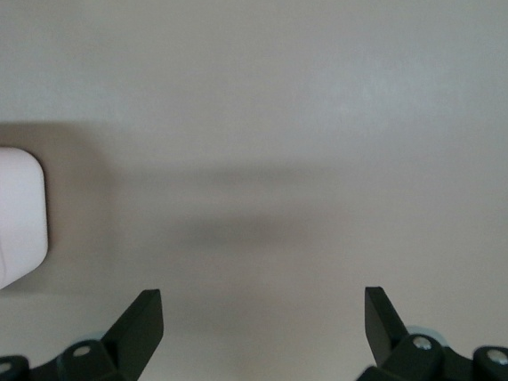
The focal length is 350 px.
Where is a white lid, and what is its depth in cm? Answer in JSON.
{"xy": [22, 189], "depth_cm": 47.9}
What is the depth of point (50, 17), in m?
0.504
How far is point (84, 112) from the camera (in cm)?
51.7
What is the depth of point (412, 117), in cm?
46.9
